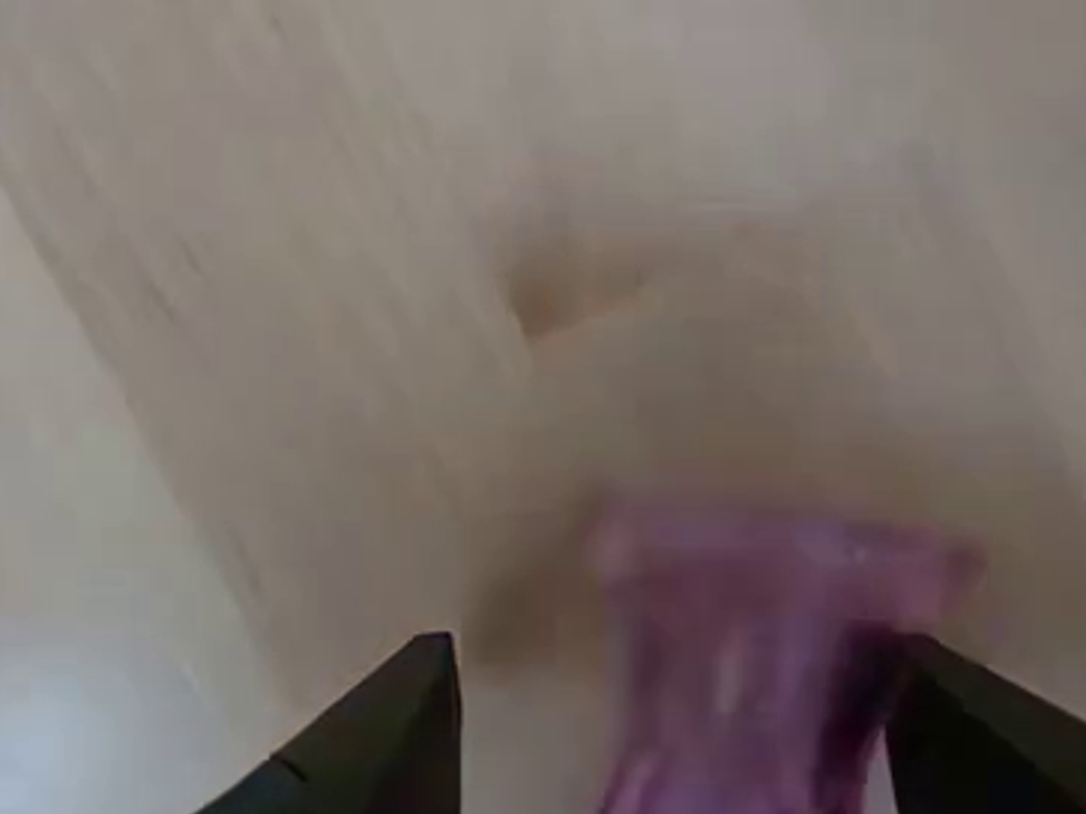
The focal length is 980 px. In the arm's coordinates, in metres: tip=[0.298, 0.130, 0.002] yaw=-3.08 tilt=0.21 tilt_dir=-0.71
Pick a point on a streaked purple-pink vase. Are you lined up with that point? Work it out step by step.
Streaked purple-pink vase: pixel (710, 803)
Going straight down, the gripper lands at: (697, 676)
Offset right in the picture ~ 0.002 m
Offset up in the picture ~ -0.017 m
Picture right, in the arm's axes = (cos(yaw), sin(yaw)) = (cos(-3.08), sin(-3.08)) = (-0.998, -0.062)
Picture up, in the arm's axes = (-sin(yaw), cos(yaw)) = (0.062, -0.998)
Move = offset right * picture right + offset up * picture up = 0.002 * (-0.998, -0.062) + (-0.017) * (0.062, -0.998) = (-0.003, 0.017) m
Goal = tip + move = (0.298, 0.130) + (-0.003, 0.017) = (0.295, 0.147) m
Distance to move = sqrt((-0.003)**2 + 0.017**2) = 0.017 m
Lined up (within 0.02 m)? 0.017 < 0.02, so yes
